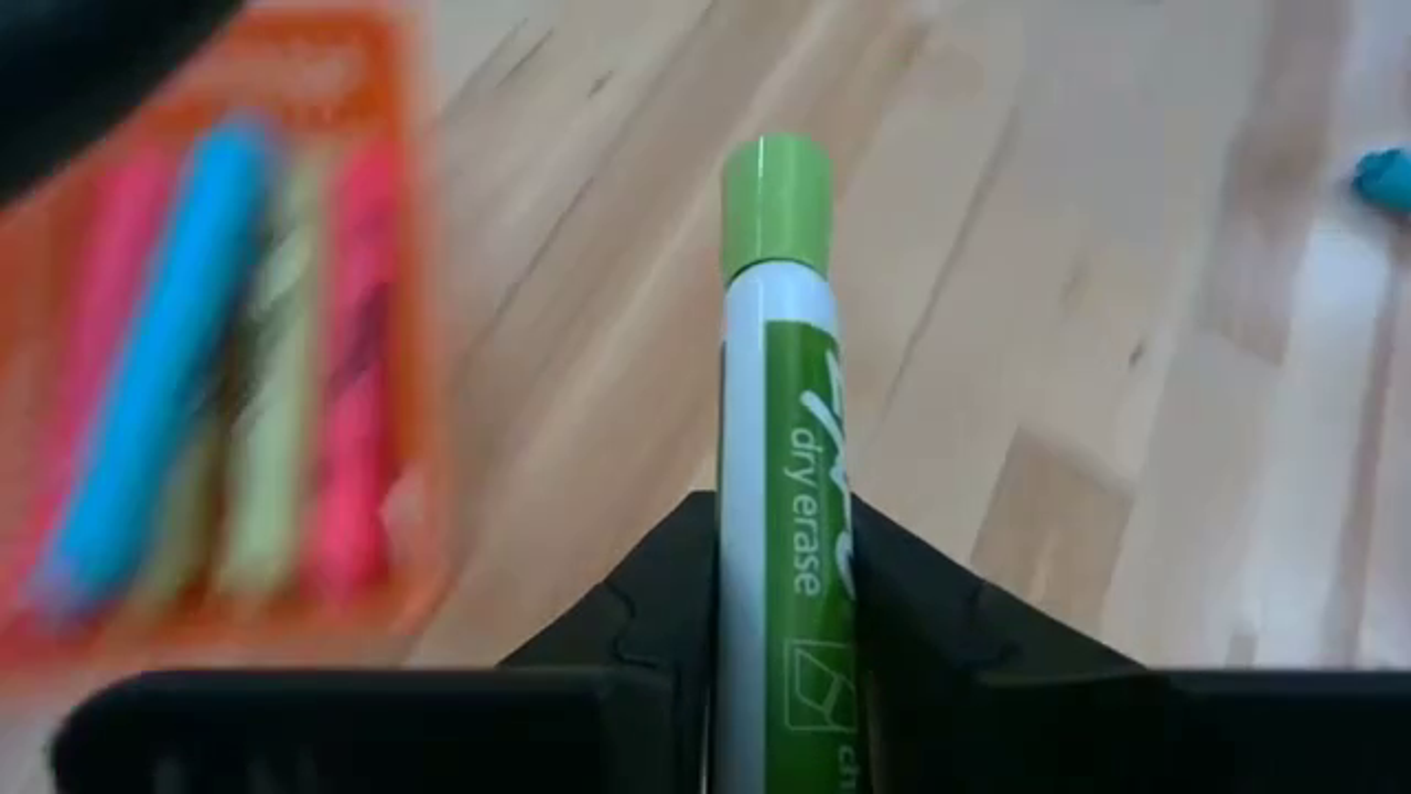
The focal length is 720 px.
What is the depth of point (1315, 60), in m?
0.324
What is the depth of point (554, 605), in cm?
19.5
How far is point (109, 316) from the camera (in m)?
0.177
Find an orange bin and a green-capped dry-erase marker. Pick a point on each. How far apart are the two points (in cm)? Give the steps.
Orange bin: at (221, 353), depth ≈ 17.6 cm
Green-capped dry-erase marker: at (774, 395), depth ≈ 8.7 cm
Gap in the image plane ≈ 13.0 cm
Depth gap = 17.6 - 8.7 = 8.9 cm
Straight-line distance = sqrt(gap in the image plane^2 + depth gap^2) = sqrt(13.0^2 + 8.9^2) = 15.8 cm
